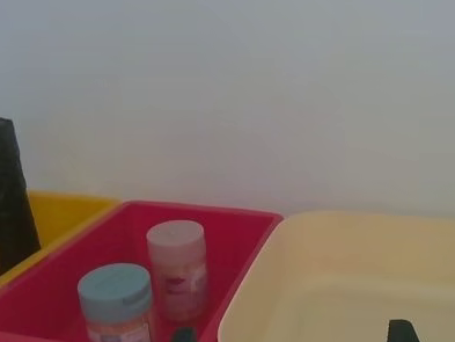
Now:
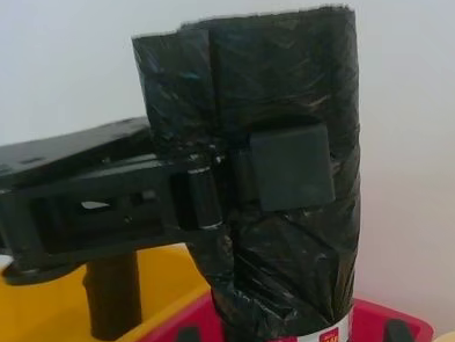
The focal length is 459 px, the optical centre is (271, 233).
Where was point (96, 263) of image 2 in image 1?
out of view
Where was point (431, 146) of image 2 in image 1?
[262, 75]
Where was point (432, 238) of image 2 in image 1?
[277, 150]
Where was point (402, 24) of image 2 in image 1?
out of view
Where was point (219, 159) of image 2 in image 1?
moved
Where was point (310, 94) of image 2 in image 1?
moved
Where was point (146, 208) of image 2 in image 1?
moved
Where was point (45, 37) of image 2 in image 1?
out of view
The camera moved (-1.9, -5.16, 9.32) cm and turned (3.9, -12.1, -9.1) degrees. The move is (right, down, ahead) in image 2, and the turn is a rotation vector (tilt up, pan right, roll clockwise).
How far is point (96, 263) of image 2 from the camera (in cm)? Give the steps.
Match in image 1: out of view, so can't triangulate
Depth: about 39.5 cm
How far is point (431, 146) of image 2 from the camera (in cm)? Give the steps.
Match in image 1: (262, 75)
Lens distortion: small
Corrected for the turn = (262, 75) rotated by (-3.9, 12.1, 9.1) degrees = (382, 114)
Parallax in x = 382 - 431 = -49 px
Pixels from centre = 382 - 271 = 111 px
Depth = (focal length * move right - pixels from centre * move ahead) / parallax = (459 * (-1.9) - 111 * 9.32) / (-49) = (-872.1 - 1034.52) / (-49) = -1906.62 / (-49) = 38.9 cm
